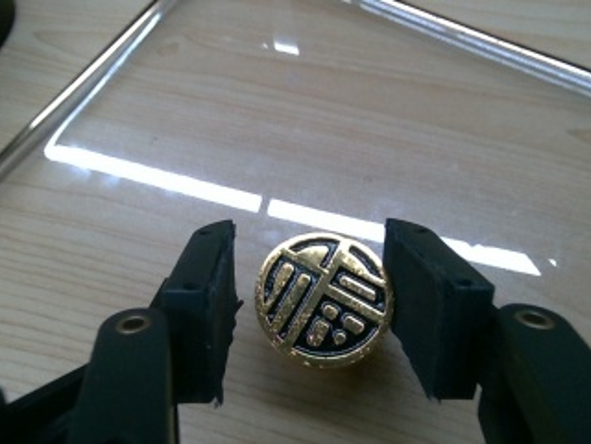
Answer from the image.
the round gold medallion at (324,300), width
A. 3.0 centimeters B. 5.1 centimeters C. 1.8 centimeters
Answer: A. 3.0 centimeters
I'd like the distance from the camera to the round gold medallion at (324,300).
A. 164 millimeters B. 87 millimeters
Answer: B. 87 millimeters
